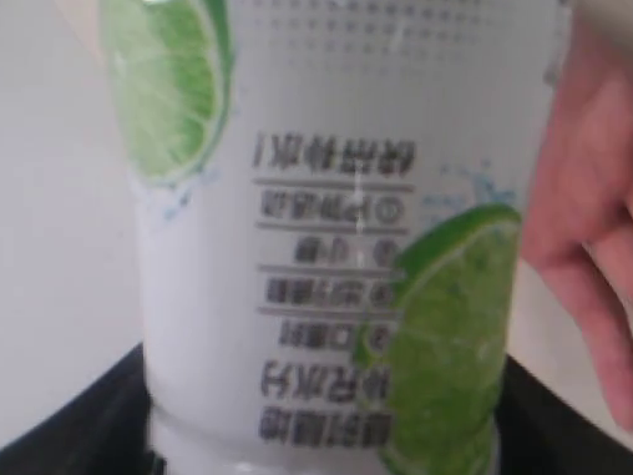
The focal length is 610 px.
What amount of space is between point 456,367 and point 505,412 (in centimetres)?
1.9

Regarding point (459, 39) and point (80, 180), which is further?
point (80, 180)

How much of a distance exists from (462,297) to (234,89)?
1.53 inches

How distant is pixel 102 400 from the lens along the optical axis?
0.294 ft

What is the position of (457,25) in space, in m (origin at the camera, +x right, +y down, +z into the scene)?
(0.017, -0.025, 0.073)

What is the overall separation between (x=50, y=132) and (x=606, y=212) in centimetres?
46.2

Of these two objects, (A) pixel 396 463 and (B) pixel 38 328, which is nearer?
(A) pixel 396 463

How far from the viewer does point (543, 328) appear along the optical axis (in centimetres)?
30.9

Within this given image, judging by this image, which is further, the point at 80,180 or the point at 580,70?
the point at 80,180

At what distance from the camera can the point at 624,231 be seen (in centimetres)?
23.3

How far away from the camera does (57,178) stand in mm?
517

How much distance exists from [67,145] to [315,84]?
514 mm

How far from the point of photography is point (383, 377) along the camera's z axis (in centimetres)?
7.8

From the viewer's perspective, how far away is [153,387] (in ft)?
0.29

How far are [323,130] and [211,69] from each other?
0.01 meters

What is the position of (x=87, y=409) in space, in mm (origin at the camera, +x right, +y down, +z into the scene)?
(-32, 24, 87)

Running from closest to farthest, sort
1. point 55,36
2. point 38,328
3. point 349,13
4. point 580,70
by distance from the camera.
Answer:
1. point 349,13
2. point 580,70
3. point 38,328
4. point 55,36

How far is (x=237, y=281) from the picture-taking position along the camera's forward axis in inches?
3.02

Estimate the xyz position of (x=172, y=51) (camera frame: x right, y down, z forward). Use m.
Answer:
(-0.017, -0.022, 0.073)

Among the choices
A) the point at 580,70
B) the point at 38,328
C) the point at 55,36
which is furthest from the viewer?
the point at 55,36

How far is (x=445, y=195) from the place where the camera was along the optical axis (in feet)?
0.25

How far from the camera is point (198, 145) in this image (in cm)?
7.4

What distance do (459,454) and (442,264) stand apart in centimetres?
2.7
